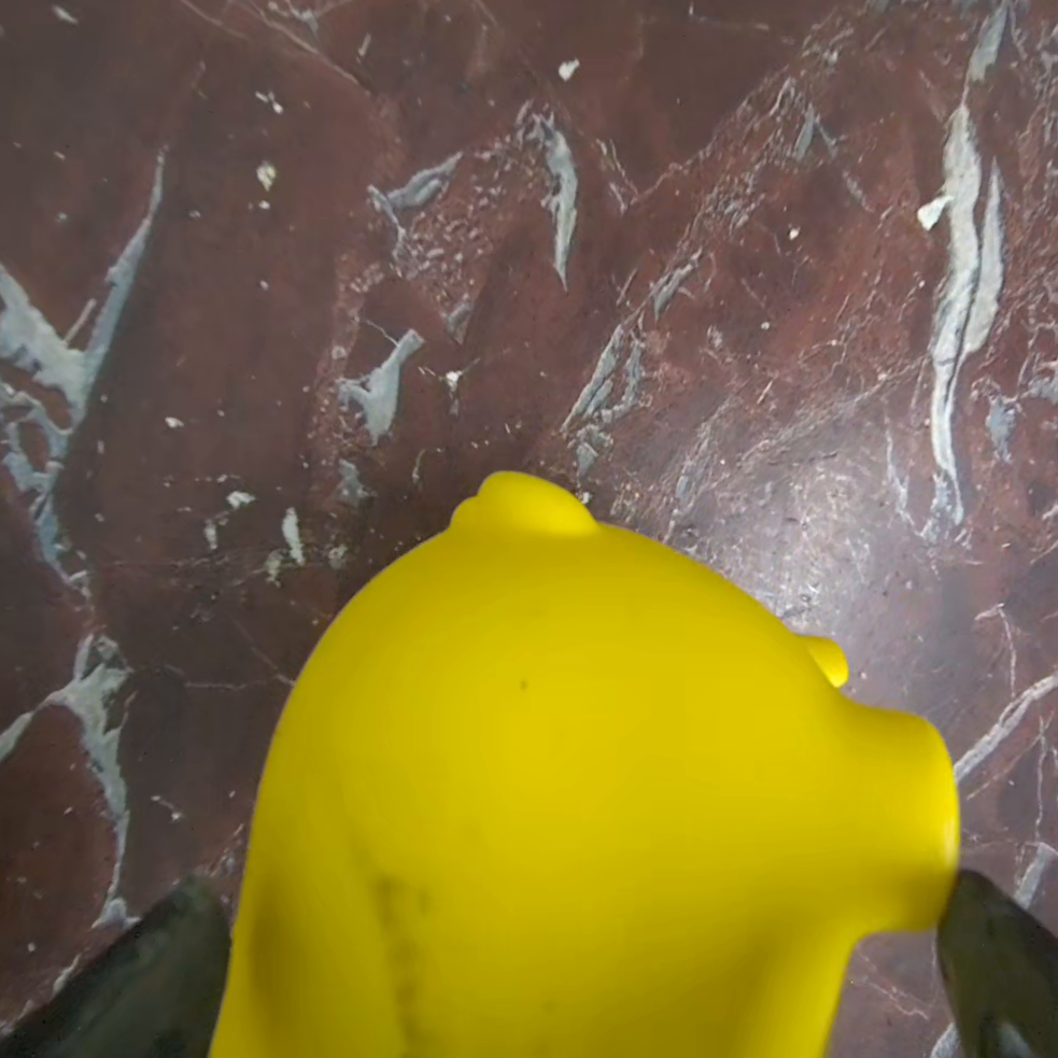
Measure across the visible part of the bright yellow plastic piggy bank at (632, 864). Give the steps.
Actual size ≈ 9.2 cm
Endpoints: (261, 789), (932, 926)
Size in pixels = √((932 − 261)² + (926 − 789)²) = 685 px
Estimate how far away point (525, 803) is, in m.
0.087
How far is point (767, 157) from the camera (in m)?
0.185
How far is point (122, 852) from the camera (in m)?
0.168
